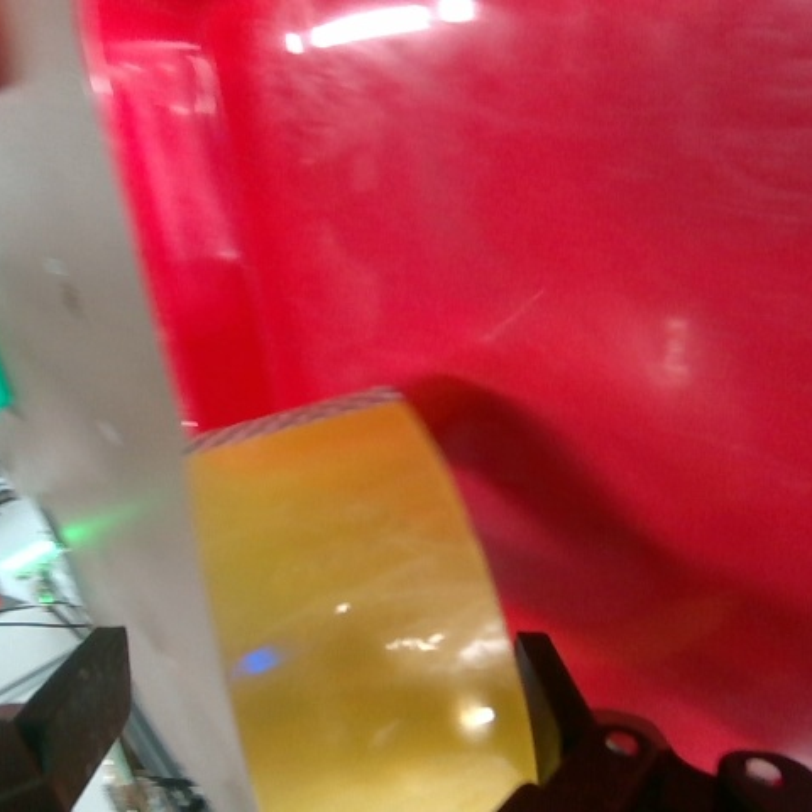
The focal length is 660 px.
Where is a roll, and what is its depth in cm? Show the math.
Pixel: (349, 592)
Edges: (220, 654), (493, 586)
Apparent size = sqrt((493 - 220)**2 + (654 - 586)**2) = 281 px
True size ~ 5.2 cm
Distance = focal length * true size / apparent size = 660 * 5.2 / 281 = 12.2 cm
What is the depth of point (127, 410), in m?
0.44
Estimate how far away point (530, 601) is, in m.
0.18
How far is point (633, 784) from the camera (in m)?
0.10
